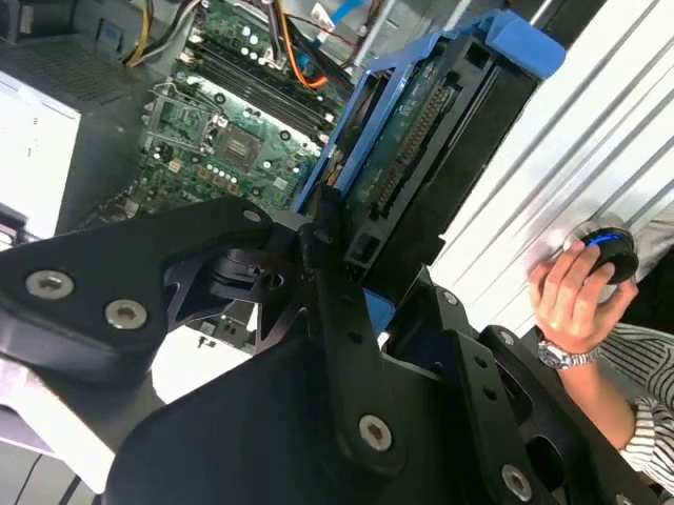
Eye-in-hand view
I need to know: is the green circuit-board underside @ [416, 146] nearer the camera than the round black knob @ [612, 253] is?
Yep
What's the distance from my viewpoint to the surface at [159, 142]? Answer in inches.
Its depth is about 17.7in.
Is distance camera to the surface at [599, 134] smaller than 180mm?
Nope
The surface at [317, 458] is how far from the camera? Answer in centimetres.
The surface at [317, 458] sits about 6.7cm away.
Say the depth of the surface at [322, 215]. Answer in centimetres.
Roughly 13.8cm from the viewpoint.
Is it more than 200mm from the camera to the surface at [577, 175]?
Yep
